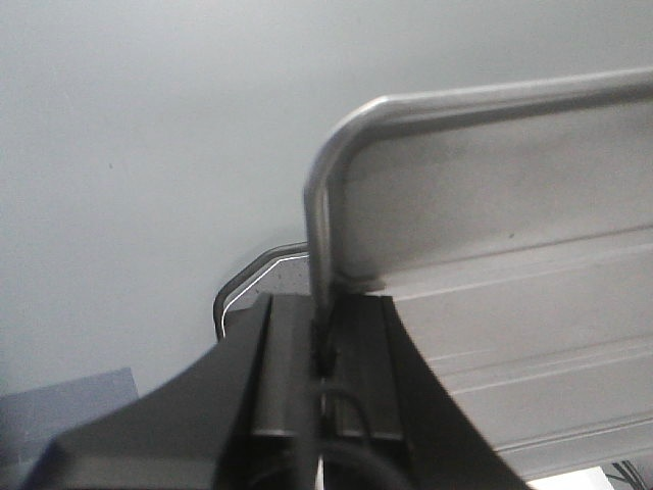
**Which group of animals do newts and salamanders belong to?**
Newts and salamanders are amphibians.

**What is the depth value of pixel 306,59?**
About 938 mm

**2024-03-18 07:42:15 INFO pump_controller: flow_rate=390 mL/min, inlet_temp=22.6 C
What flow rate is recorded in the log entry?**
390 mL/min

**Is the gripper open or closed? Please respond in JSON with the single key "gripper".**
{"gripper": "closed"}

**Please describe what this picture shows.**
A close view from a gripper-mounted camera shows dark gripper fingers at the rim of a grey, rounded-cornered metallic or plastic object, against a plain pale grey-blue surface.

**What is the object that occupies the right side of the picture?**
A grey object with a raised, rounded rim

